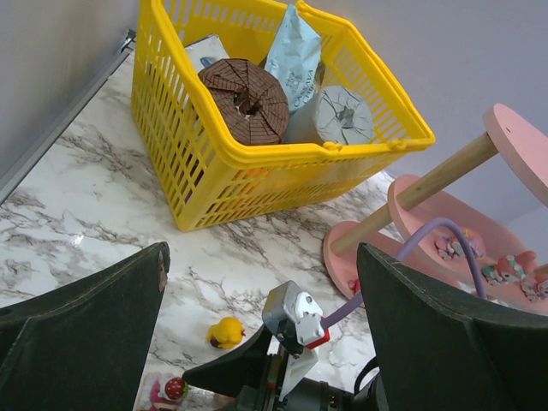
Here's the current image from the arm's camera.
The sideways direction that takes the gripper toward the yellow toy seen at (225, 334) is left.
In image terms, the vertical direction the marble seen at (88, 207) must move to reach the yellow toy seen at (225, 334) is down.
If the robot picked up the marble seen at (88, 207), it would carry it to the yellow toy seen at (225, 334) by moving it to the right in the frame.
